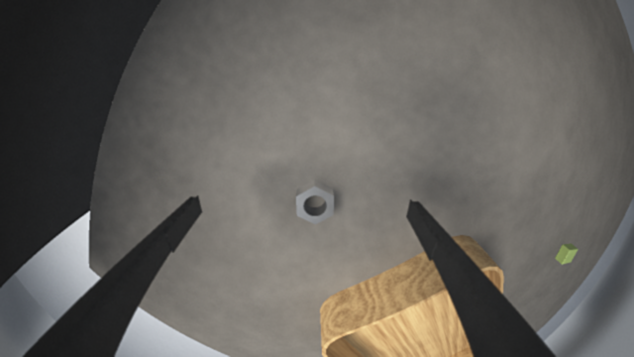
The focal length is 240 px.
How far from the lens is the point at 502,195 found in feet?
0.594

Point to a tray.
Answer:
(393, 297)

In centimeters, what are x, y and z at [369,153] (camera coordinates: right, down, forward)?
(3.7, -1.8, 16.5)

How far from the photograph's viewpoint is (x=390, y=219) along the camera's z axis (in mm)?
184

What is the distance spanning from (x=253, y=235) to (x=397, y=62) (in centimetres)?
17.1

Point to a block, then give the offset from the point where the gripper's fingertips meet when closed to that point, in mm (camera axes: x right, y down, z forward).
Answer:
(566, 253), offset (388, 100, 90)

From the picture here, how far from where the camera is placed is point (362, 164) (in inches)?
6.59

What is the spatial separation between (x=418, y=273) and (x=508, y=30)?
227mm

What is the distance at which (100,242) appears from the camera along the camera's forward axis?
193 mm

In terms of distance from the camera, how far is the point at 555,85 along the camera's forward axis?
141 mm

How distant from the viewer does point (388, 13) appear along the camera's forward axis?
0.130 meters

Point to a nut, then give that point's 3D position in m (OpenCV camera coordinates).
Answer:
(315,211), at (-0.001, 0.024, 0.172)

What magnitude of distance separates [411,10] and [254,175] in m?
0.165

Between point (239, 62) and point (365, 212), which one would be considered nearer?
point (239, 62)

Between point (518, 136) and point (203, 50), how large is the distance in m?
0.269

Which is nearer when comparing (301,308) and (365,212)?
(365,212)

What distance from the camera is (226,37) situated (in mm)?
133

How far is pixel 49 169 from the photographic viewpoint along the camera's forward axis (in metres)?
0.151

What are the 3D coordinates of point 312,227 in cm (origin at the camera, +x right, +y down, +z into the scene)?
(-0.4, 3.9, 18.5)
